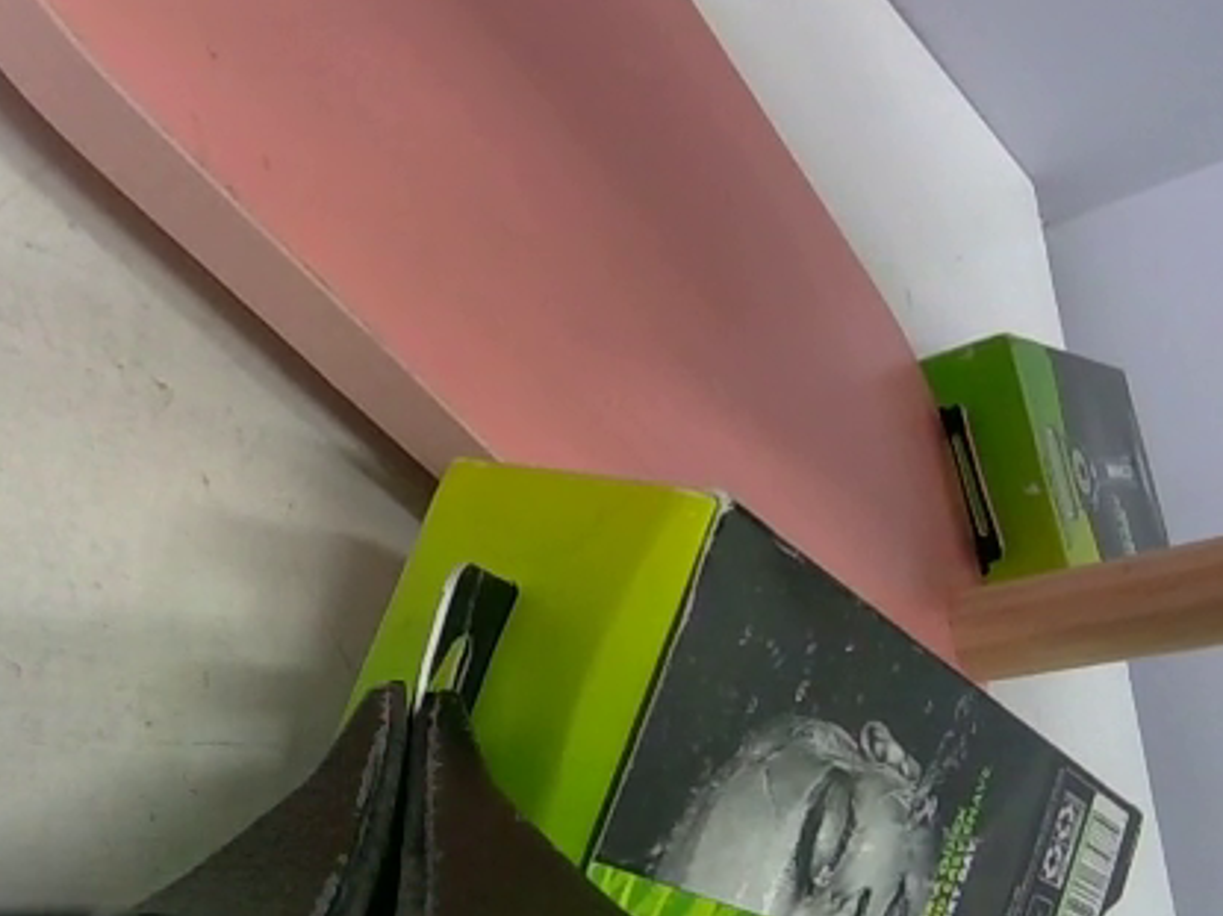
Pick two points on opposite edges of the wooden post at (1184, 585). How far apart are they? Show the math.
Actual size ≈ 2.8 cm
Edge pixels: (1177, 545), (1197, 646)
Size in the image = sqrt((1197 - 1177)^2 + (646 - 545)^2) = 103 px
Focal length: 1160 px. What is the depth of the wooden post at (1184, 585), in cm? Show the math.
Depth = focal length * actual size / size in the image = 1160 * 2.8 / 103 = 31.5 cm
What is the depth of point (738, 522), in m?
0.15
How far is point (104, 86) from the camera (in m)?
0.16
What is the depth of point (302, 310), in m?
0.19
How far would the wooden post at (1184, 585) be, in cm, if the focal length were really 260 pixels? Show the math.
Depth = focal length * actual size / size in the image = 260 * 2.8 / 103 = 7.1 cm
